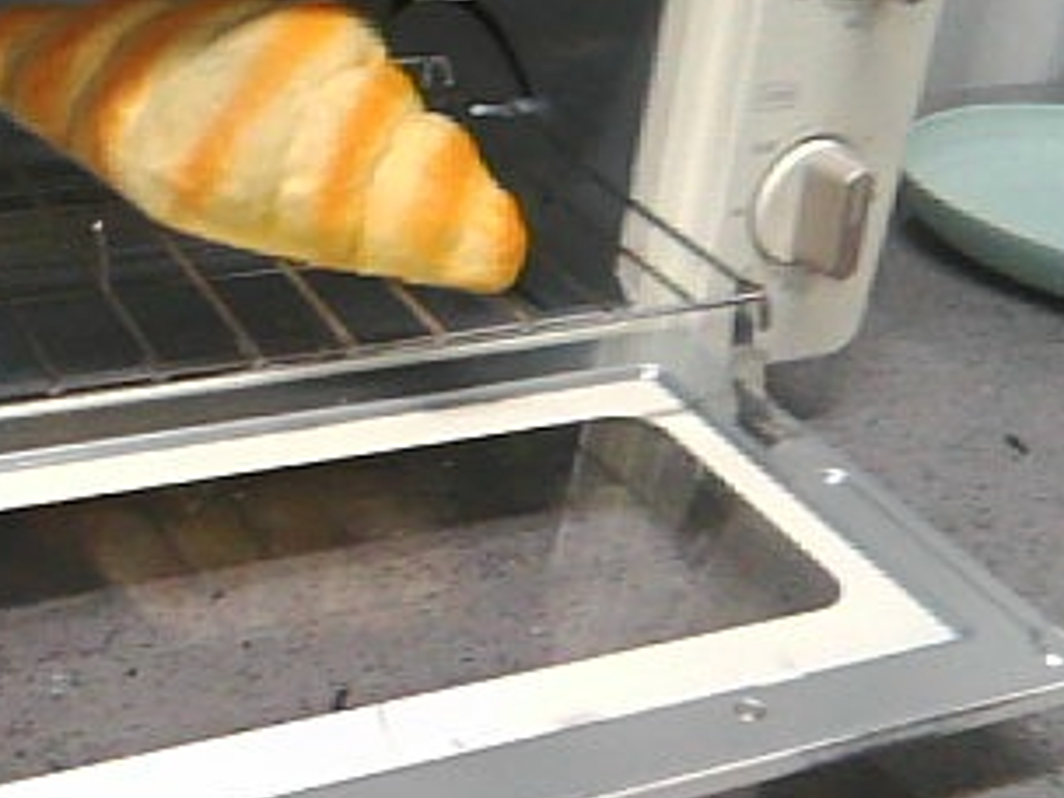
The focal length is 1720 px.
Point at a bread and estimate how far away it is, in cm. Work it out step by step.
Pixel: (257, 120)
Edge pixels: (228, 244), (280, 1)
Size in pixels = √((280 - 228)² + (244 - 1)²) = 249 px
Actual size ≈ 5.9 cm
Depth = focal length × actual size / size in pixels = 1720 × 5.9 / 249 = 40.8 cm
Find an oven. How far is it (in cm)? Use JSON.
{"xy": [85, 558], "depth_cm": 44.2}
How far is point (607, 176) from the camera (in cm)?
48.0
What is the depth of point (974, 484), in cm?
49.6
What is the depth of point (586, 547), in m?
0.456
